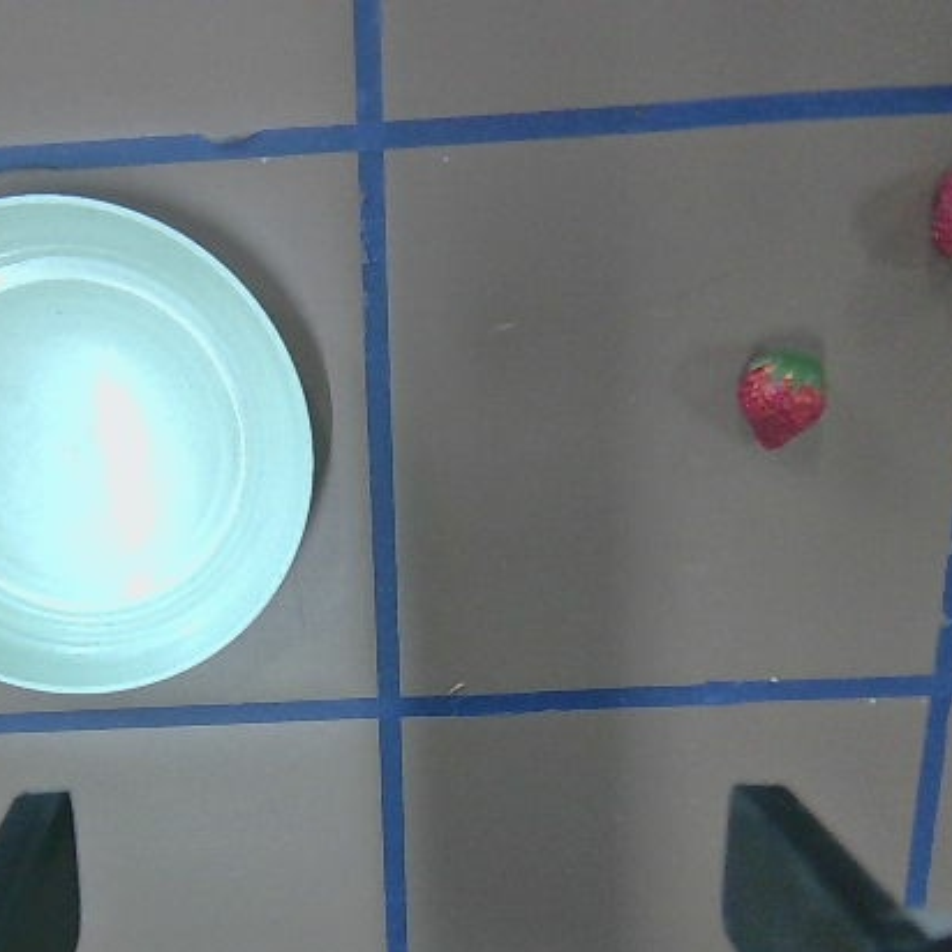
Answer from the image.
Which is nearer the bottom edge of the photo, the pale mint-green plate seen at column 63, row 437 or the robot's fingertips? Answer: the robot's fingertips
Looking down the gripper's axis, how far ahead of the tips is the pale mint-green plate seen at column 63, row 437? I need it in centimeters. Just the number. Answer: 28.8
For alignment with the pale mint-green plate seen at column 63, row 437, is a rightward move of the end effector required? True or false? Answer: false
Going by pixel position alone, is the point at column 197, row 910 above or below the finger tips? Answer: below
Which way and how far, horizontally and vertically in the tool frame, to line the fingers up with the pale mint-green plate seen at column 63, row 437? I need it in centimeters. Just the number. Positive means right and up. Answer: -12.2, 2.6
